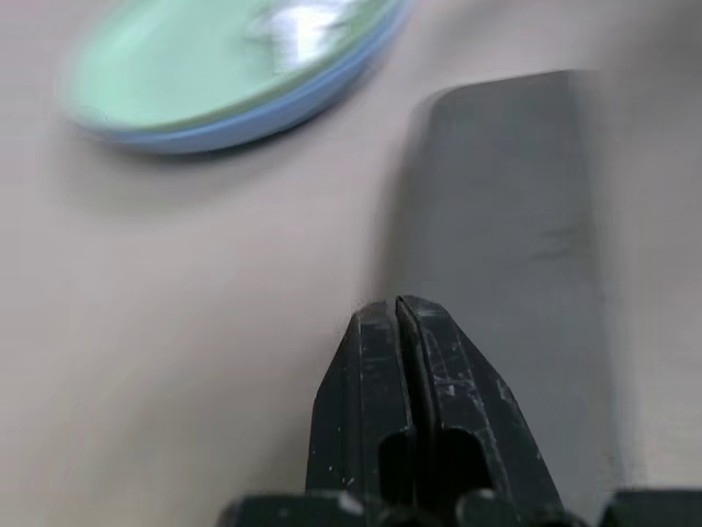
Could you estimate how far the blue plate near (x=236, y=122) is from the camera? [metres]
The depth is 0.17 m.
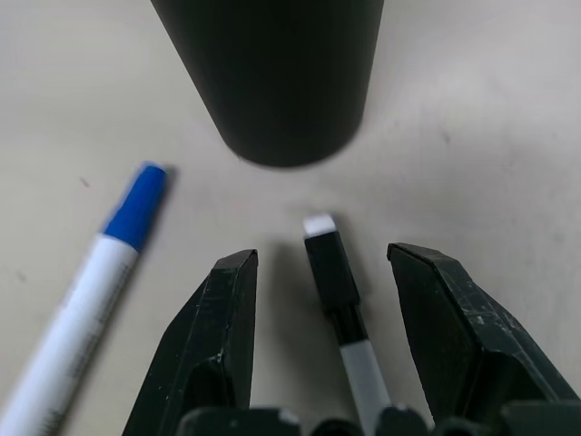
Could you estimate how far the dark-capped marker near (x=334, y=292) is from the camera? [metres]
The depth is 0.11 m.
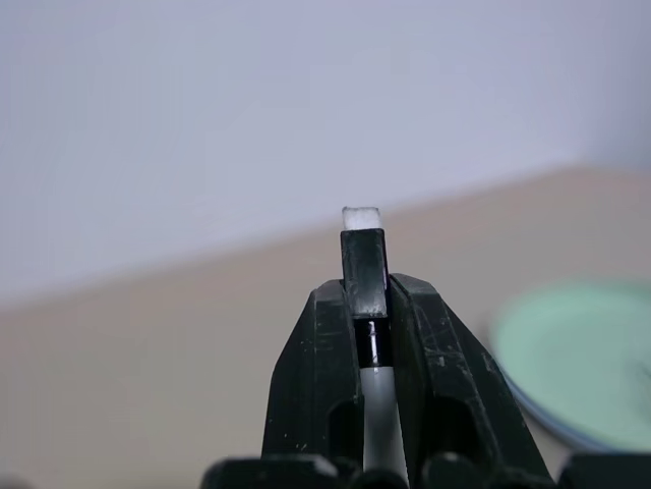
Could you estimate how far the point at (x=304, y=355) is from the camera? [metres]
The depth is 0.07 m.
